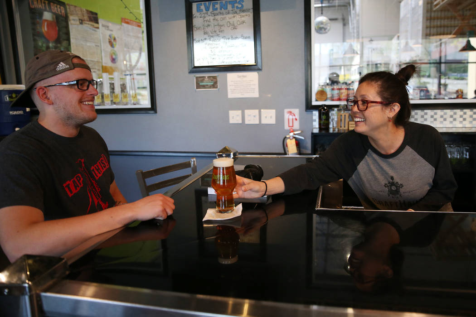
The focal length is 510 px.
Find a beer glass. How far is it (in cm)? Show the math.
Location: (224, 184)
Opposite edges: (222, 157), (225, 213)
Span in pixels = √((225 − 222)² + (213 − 157)²) = 56 px
True span ≈ 14.7 cm
Distance from the camera = focal length × true span ÷ span in pixels = 510 × 14.7 ÷ 56 = 133.9 cm
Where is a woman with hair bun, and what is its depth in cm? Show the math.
Location: (376, 154)
Opposite edges: (237, 184), (443, 141)
Span in pixels = √((443 − 237)² + (184 − 141)²) = 210 px
True span ≈ 67.6 cm
Distance from the camera = focal length × true span ÷ span in pixels = 510 × 67.6 ÷ 210 = 164.2 cm
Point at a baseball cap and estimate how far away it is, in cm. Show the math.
Location: (45, 71)
Opposite edges: (10, 105), (70, 52)
Span in pixels = √((70 − 10)² + (105 − 52)²) = 80 px
True span ≈ 24.7 cm
Distance from the camera = focal length × true span ÷ span in pixels = 510 × 24.7 ÷ 80 = 157.5 cm
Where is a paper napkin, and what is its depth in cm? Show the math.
Location: (222, 216)
Opposite edges: (203, 218), (240, 211)
Span in pixels = √((240 − 203)² + (218 − 211)²) = 38 px
True span ≈ 9.9 cm
Distance from the camera = focal length × true span ÷ span in pixels = 510 × 9.9 ÷ 38 = 132.9 cm
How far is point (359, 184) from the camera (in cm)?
174.3
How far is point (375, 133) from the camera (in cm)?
164.9
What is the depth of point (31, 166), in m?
1.398
